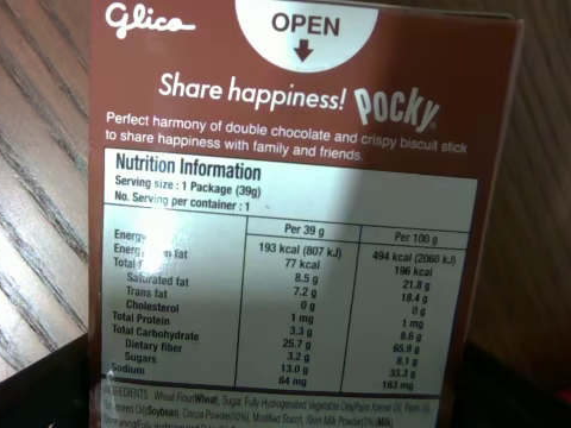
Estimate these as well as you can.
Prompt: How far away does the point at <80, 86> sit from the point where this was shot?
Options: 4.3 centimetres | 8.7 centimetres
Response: 8.7 centimetres

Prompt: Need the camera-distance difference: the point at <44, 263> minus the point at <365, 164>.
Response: 2.3 centimetres

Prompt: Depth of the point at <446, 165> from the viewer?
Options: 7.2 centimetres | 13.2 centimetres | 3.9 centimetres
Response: 7.2 centimetres

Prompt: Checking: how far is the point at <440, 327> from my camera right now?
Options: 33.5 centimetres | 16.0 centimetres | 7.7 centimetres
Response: 7.7 centimetres

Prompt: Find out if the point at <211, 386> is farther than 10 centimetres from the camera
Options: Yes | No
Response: No

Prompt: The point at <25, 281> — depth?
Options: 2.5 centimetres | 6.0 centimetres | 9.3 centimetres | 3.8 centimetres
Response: 9.3 centimetres

